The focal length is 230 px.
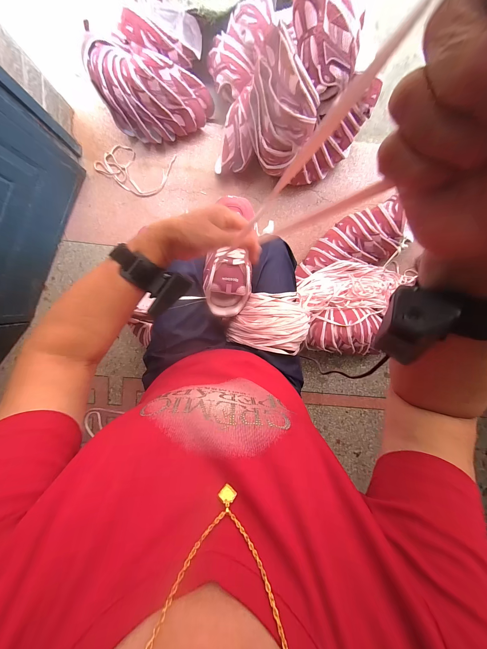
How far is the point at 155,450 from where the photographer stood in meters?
0.195

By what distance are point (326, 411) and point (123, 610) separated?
1055 mm

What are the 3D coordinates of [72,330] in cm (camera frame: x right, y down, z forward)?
(-19.1, 0.7, 25.3)

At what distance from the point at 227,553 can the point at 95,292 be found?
0.271 meters

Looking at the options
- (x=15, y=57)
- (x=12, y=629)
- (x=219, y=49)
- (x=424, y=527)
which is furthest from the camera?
(x=219, y=49)

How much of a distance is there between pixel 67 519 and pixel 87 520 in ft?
0.046

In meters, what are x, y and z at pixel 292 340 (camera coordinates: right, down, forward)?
(0.106, 0.034, 0.493)

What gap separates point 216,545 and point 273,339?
14.19 inches

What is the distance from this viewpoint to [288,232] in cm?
95.6

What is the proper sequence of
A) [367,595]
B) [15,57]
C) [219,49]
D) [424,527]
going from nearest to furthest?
[367,595] < [424,527] < [15,57] < [219,49]

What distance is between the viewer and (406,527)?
177 mm

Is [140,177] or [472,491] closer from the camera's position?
[472,491]

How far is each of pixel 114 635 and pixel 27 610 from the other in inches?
1.96

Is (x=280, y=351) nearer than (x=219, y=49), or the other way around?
(x=280, y=351)

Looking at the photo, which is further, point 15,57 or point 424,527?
point 15,57

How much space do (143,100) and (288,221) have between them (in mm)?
652

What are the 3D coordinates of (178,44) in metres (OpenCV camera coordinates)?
(-0.226, -0.982, 0.795)

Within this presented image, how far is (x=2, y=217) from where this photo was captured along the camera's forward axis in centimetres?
67.6

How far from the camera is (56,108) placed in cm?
83.1

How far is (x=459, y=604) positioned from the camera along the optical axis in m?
0.144

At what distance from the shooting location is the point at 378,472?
0.232 metres

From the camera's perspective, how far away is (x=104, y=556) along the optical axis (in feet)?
0.473

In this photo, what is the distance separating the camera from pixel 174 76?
2.571ft
